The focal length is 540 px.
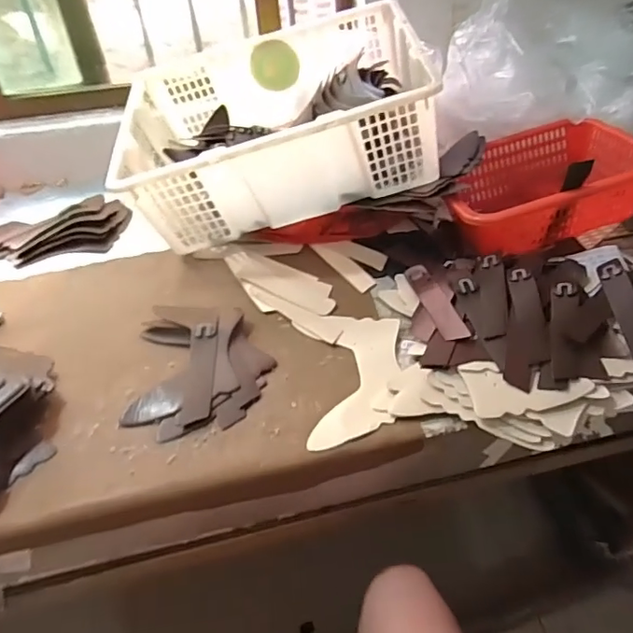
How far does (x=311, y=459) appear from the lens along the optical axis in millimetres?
576

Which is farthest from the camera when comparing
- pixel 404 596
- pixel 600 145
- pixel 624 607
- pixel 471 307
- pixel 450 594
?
pixel 450 594

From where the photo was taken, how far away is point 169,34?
45.46 inches

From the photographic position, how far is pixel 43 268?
901 millimetres

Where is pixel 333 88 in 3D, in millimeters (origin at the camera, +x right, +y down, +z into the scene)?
(30, -387, 902)

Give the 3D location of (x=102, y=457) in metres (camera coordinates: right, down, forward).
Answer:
(-0.228, 0.151, 0.606)

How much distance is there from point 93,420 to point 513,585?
929mm

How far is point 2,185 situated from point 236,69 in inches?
20.44

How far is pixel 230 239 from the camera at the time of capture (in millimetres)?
865

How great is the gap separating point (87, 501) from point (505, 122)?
31.27 inches

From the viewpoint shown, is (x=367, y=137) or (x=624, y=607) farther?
(x=624, y=607)

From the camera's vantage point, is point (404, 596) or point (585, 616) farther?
point (585, 616)

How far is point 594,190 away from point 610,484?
64.4 centimetres

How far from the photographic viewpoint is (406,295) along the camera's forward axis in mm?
745

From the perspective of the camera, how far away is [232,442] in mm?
602

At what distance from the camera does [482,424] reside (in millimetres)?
584

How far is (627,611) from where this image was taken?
1.021 m

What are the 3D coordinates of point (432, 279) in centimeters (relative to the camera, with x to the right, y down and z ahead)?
(16.2, -5.2, 74.2)

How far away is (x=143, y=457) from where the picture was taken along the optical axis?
0.601 meters

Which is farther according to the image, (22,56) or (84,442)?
(22,56)

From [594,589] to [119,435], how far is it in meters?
0.967

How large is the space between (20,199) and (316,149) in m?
0.667

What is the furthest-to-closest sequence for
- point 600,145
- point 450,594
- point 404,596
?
point 450,594 → point 600,145 → point 404,596
